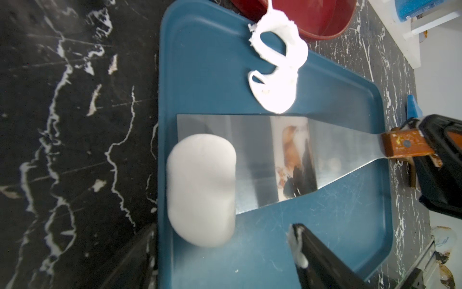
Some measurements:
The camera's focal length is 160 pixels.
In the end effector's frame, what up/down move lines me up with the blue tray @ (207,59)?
up by 8.4 centimeters

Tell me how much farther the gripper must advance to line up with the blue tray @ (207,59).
8.2 centimeters

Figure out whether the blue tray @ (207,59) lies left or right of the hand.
left

